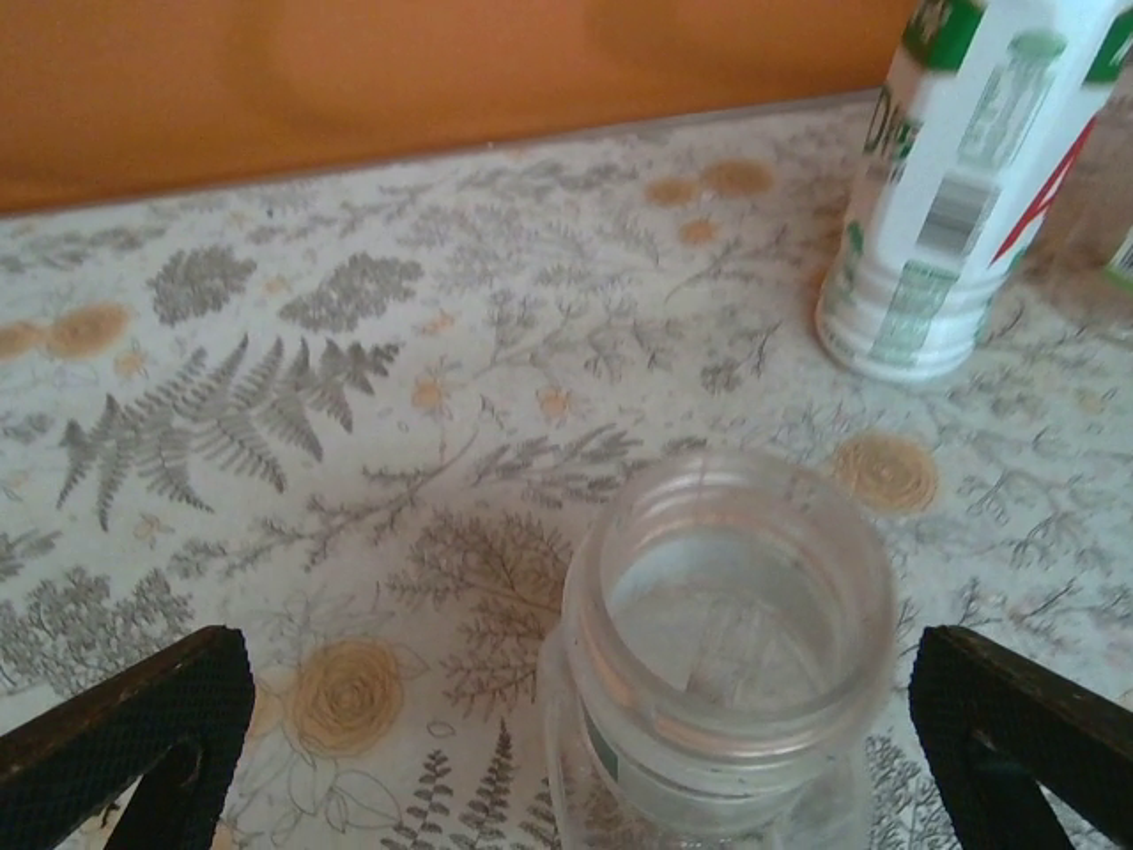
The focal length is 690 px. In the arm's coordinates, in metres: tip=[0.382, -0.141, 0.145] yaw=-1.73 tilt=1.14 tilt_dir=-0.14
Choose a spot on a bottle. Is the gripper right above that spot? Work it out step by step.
Bottle: pixel (997, 87)
Spot straight below the gripper: (601, 827)
Offset right in the image: about 0.119 m
Offset up in the image: about 0.162 m
Image right, in the arm's axes = (cos(yaw), sin(yaw)) = (cos(-1.73), sin(-1.73)) = (-0.159, -0.987)
Image up, in the arm's axes = (-sin(yaw), cos(yaw)) = (0.987, -0.159)
Move = offset right * image right + offset up * image up = 0.119 * (-0.159, -0.987) + 0.162 * (0.987, -0.159) = (0.141, -0.143) m
Goal = tip + move = (0.382, -0.141) + (0.141, -0.143) = (0.523, -0.284) m
Length of the move = sqrt(0.141^2 + (-0.143)^2) = 0.201 m
Lined up (within 0.02 m)? 0.201 >= 0.02, so no
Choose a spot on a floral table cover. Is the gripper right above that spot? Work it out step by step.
Floral table cover: pixel (328, 415)
Spot straight below the gripper: (601, 827)
Offset right in the image: about -0.118 m
Offset up in the image: about 0.160 m
Image right, in the arm's axes = (cos(yaw), sin(yaw)) = (cos(-1.73), sin(-1.73)) = (-0.159, -0.987)
Image up, in the arm's axes = (-sin(yaw), cos(yaw)) = (0.987, -0.159)
Move = offset right * image right + offset up * image up = -0.118 * (-0.159, -0.987) + 0.160 * (0.987, -0.159) = (0.177, 0.091) m
Goal = tip + move = (0.382, -0.141) + (0.177, 0.091) = (0.559, -0.050) m
Length of the move = sqrt(0.177^2 + 0.091^2) = 0.199 m
Lined up (within 0.02 m)? 0.199 >= 0.02, so no
